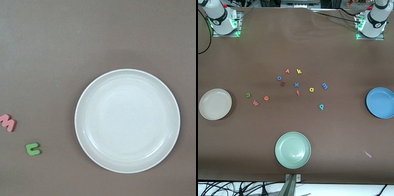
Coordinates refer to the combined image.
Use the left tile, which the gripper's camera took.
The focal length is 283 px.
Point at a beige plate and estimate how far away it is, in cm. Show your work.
Position in the image: (127, 120)
Edges: (73, 121), (181, 121)
Size in pixels = 181 - 73 = 108 px
Real size ≈ 20.1 cm
Depth = focal length · real size / size in pixels = 283 · 20.1 / 108 = 52.7 cm
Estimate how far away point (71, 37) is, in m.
0.525
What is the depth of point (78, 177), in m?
0.581
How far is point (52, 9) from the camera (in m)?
0.515
